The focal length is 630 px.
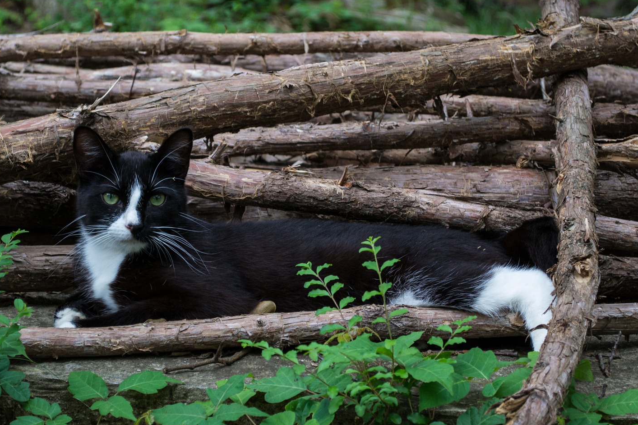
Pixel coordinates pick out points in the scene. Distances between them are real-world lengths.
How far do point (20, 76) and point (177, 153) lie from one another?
6.54 ft

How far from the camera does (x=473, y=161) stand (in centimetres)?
412

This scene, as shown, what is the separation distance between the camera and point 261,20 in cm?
803

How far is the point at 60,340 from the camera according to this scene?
2.68 m

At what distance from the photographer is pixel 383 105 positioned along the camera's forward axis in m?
3.61

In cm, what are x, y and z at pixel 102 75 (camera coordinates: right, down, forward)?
(-157, -100, 450)

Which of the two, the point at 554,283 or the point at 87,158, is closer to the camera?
the point at 554,283

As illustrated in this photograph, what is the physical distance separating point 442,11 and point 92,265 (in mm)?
8607

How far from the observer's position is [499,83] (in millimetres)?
3613

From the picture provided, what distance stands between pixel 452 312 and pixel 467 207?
0.70 meters

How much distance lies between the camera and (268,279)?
128 inches

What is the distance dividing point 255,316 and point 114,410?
0.80 metres

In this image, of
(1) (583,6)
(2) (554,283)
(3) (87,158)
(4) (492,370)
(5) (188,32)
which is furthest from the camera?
(1) (583,6)

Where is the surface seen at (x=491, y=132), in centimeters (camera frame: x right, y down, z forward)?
(103, -48, 390)

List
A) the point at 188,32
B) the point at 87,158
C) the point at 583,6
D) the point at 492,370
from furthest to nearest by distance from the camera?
the point at 583,6, the point at 188,32, the point at 87,158, the point at 492,370

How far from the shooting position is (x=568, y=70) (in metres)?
3.71

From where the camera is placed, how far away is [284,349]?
2775 mm

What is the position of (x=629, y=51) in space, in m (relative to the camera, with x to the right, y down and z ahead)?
(1.72, -0.90, 3.64)

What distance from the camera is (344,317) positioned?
9.01ft

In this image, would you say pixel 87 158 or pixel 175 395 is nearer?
pixel 175 395

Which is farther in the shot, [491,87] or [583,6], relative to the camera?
[583,6]

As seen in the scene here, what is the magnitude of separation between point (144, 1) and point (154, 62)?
108 inches

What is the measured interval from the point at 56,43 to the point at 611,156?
3.55 meters
